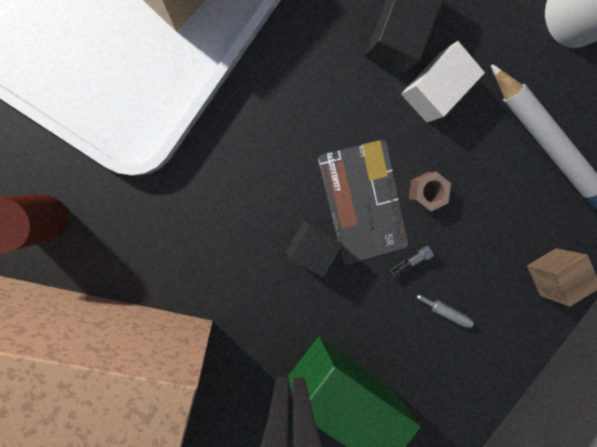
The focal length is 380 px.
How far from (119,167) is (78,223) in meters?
0.053

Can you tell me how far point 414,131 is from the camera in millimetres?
292

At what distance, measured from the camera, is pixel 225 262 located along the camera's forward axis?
281 millimetres

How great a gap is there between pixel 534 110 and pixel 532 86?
0.030 m

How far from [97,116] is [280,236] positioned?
0.149m

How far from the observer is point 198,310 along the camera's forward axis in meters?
0.282

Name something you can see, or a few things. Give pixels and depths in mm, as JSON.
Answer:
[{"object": "nut", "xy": [438, 194], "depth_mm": 293}, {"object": "card", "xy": [363, 201], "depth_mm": 291}, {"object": "cylinder", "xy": [30, 221], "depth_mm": 215}, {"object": "box", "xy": [353, 400], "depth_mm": 251}, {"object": "plug", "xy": [448, 312], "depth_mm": 300}, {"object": "cube", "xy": [313, 249], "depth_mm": 262}]

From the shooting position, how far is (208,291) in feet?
0.923

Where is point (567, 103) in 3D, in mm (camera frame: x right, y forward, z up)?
(218, 308, 97)

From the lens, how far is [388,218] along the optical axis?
0.967 ft

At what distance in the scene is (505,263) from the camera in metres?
0.314

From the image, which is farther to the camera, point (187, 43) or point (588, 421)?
point (588, 421)

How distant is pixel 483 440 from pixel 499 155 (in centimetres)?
24.3

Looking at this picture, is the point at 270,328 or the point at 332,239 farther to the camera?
the point at 270,328

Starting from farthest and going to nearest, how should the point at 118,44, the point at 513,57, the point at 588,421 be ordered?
the point at 588,421 → the point at 513,57 → the point at 118,44

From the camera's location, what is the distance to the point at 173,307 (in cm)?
27.9

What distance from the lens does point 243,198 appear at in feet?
0.913

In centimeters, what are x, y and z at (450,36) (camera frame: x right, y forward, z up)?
(11.5, 28.8, 14.2)
